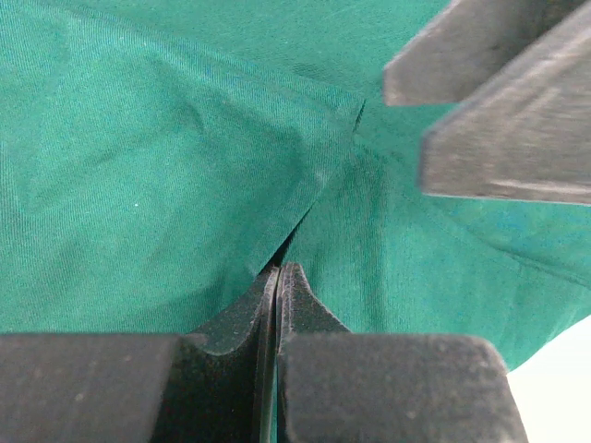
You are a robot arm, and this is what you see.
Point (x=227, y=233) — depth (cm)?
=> 15.6 cm
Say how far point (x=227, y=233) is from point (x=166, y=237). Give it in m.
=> 0.025 m
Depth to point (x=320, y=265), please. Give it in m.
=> 0.170 m
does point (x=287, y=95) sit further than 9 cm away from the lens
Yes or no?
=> yes
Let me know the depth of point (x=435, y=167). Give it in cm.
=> 6.9 cm
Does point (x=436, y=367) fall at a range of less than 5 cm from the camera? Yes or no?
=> yes
